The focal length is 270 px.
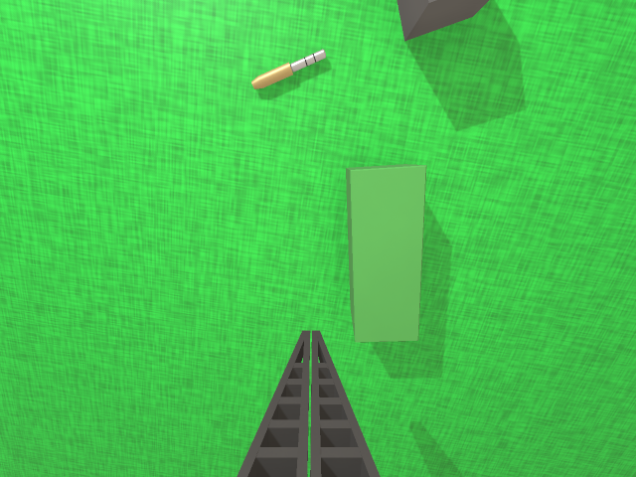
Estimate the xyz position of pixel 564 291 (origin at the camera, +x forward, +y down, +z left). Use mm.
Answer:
(274, 54, -249)

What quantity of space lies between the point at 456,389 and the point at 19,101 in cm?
52.6

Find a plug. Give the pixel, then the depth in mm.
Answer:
(286,70), 221 mm

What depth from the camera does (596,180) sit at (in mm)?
243

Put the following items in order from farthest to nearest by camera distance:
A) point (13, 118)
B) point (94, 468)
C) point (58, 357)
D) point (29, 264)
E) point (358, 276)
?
1. point (94, 468)
2. point (58, 357)
3. point (29, 264)
4. point (13, 118)
5. point (358, 276)

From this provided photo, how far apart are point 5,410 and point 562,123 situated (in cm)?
70.3

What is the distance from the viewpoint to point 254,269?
0.922ft

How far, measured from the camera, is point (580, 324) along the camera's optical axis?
0.28 metres

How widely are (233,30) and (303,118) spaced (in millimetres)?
88

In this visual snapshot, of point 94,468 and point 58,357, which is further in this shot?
point 94,468

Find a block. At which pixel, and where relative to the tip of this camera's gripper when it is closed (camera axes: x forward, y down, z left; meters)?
(386, 250), offset (0.058, -0.045, -0.056)

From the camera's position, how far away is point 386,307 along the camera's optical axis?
22.2 cm

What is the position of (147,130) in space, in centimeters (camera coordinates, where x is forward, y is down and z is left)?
(24.7, -9.8, 15.5)

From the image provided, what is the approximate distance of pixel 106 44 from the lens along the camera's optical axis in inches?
9.02

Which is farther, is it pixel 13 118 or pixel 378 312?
pixel 13 118

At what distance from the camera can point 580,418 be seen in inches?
12.46

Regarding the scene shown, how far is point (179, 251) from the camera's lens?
0.916 feet

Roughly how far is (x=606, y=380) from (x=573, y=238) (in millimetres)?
180

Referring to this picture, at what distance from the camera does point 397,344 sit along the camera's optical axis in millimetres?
299
